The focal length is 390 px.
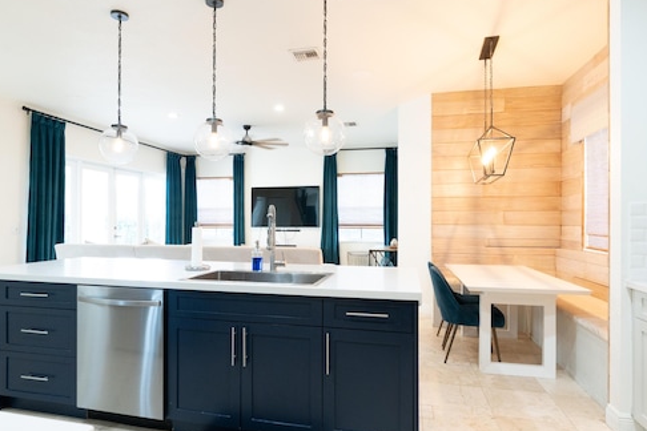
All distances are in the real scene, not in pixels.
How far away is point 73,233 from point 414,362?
5.79 meters

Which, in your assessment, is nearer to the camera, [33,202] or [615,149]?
[615,149]

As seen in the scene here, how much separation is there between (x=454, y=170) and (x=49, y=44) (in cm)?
416

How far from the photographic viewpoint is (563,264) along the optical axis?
4128 millimetres

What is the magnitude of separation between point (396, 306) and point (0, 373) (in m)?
2.42

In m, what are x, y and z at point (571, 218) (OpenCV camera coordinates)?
(2.47, 0.04, 4.02)

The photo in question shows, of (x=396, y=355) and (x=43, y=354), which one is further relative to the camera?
(x=43, y=354)

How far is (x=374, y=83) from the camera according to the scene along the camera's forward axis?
170 inches

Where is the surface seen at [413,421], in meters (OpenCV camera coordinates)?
(0.42, 0.96, 1.85)

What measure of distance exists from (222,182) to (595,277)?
6.77 m

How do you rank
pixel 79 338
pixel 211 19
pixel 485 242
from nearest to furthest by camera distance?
1. pixel 79 338
2. pixel 211 19
3. pixel 485 242

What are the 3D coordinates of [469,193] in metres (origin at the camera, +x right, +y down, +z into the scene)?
(1.64, -0.25, 4.52)

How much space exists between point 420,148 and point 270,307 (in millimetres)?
3250

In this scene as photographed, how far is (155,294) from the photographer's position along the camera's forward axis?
2129 millimetres

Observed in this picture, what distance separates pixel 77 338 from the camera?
2.22m

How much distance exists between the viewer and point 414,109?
476 centimetres

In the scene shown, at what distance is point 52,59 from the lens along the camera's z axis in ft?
12.0

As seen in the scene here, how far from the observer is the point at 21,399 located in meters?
2.40

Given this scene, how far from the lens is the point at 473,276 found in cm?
350

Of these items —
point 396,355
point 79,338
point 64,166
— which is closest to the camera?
point 396,355

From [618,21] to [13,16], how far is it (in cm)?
406

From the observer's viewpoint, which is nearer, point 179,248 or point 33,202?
point 179,248

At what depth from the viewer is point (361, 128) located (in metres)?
6.29
